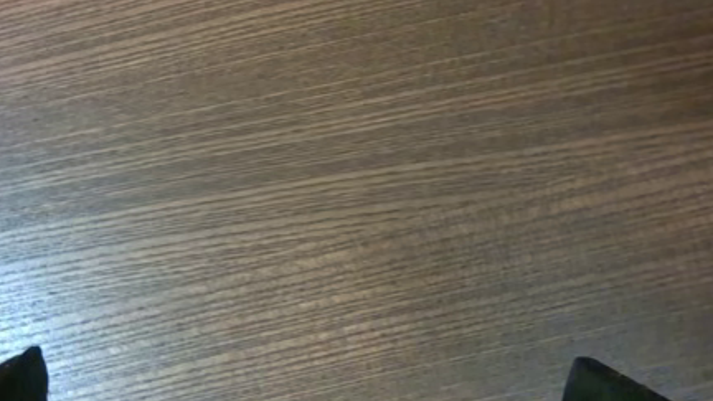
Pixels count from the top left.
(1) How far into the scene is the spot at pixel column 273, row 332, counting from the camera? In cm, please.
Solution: 19.5 cm.
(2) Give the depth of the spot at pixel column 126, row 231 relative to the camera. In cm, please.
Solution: 19.6 cm.
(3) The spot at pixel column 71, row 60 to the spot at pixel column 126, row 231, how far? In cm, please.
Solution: 7.2 cm.
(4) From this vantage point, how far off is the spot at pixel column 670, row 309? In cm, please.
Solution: 20.4 cm.
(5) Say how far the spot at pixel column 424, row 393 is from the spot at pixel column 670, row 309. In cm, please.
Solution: 9.4 cm.
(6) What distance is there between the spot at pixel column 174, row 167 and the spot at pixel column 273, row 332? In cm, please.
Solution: 7.2 cm.
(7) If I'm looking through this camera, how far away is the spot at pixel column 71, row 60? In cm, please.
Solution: 20.0 cm.
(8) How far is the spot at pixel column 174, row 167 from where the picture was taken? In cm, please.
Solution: 19.8 cm.
